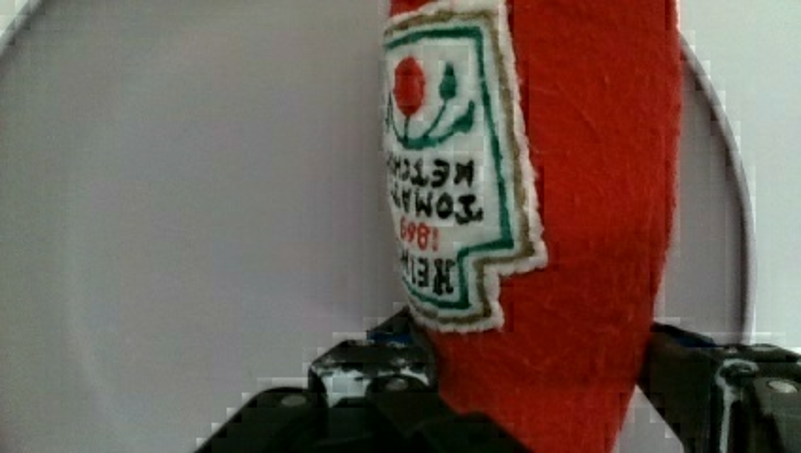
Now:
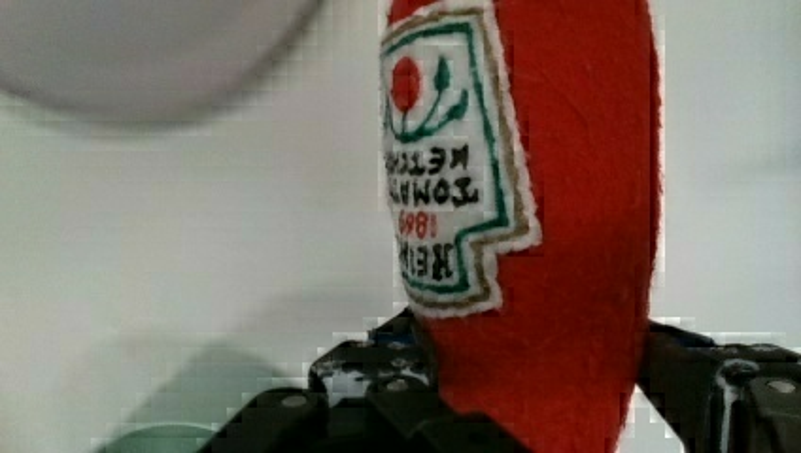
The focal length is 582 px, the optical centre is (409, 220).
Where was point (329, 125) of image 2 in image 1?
out of view
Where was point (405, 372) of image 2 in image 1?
on the gripper
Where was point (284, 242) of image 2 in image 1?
out of view
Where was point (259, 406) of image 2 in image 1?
on the gripper
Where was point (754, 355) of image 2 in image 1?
on the gripper
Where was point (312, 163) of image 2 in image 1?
out of view
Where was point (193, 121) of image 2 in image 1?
out of view
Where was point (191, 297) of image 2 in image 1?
out of view
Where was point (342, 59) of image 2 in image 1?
out of view
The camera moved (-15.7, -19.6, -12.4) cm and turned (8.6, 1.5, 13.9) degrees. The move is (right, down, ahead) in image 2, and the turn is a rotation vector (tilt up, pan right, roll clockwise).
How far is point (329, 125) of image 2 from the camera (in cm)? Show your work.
Same point in image 1: out of view, so can't triangulate
Depth ≈ 31.4 cm
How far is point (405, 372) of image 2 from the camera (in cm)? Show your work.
Same point in image 1: it moves with the camera, so can't triangulate
Depth ≈ 11.5 cm
